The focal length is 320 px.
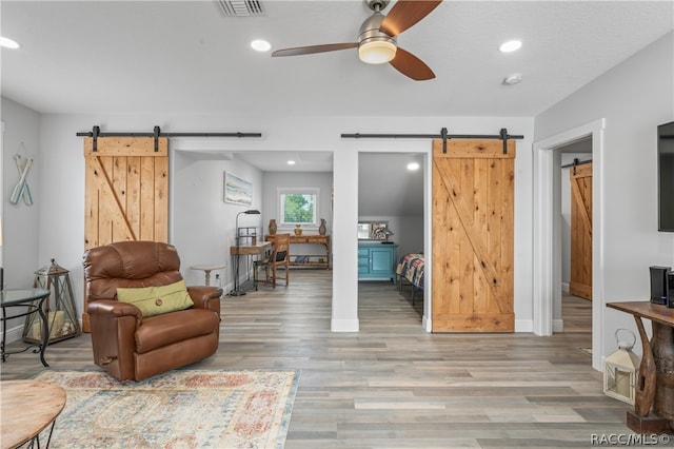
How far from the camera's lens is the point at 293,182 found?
8.41 metres

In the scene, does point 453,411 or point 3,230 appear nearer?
point 453,411

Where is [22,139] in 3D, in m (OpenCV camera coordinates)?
(-3.35, -0.90, 3.45)

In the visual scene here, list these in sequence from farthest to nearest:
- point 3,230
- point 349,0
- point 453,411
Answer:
1. point 3,230
2. point 453,411
3. point 349,0

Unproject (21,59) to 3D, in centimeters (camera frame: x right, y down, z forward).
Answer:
(-242, -127, 249)

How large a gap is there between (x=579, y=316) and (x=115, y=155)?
6.16 metres

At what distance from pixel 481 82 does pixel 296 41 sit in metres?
1.68

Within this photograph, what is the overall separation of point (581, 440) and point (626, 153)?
6.78 feet

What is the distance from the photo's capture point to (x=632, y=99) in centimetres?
245

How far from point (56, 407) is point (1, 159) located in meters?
3.18

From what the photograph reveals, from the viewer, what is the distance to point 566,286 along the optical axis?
229 inches

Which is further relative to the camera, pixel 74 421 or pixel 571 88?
pixel 571 88

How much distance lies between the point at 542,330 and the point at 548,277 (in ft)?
1.93

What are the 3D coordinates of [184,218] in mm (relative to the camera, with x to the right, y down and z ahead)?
(-1941, -74, 4129)

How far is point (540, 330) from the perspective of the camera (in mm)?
3613

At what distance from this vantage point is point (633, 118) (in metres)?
2.44

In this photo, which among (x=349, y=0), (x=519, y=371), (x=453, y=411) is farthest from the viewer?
(x=519, y=371)

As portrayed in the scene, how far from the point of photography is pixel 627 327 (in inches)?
98.3

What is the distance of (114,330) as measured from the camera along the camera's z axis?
7.86 ft

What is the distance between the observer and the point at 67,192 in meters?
3.71

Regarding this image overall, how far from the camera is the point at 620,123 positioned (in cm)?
254

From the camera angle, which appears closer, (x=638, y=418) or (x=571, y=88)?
(x=638, y=418)

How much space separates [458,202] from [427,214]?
0.38m
